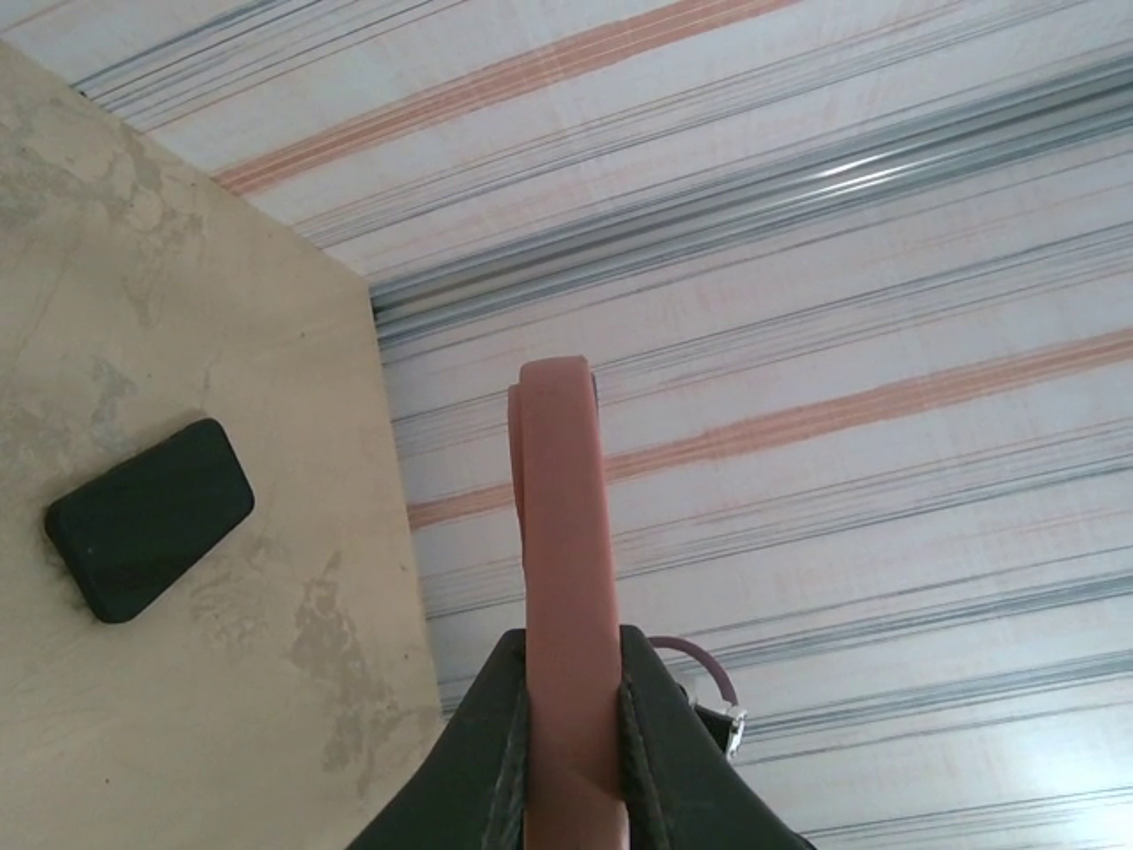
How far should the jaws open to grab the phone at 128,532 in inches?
approx. 2.9 inches

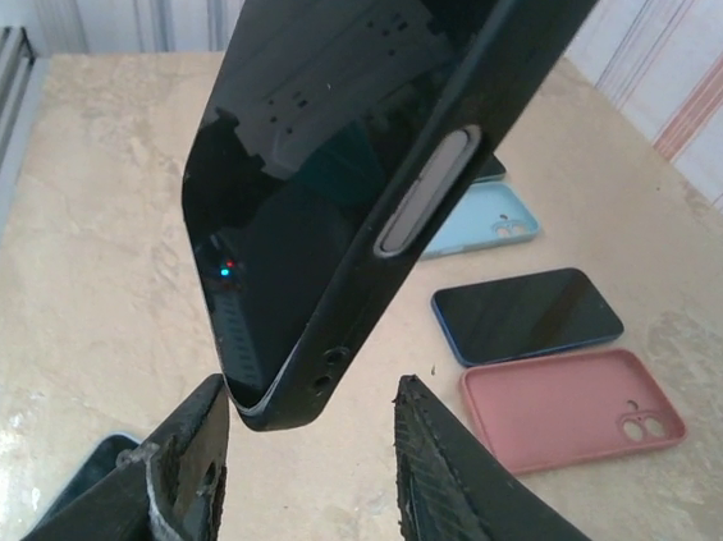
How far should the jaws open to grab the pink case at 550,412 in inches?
approx. 3.1 inches

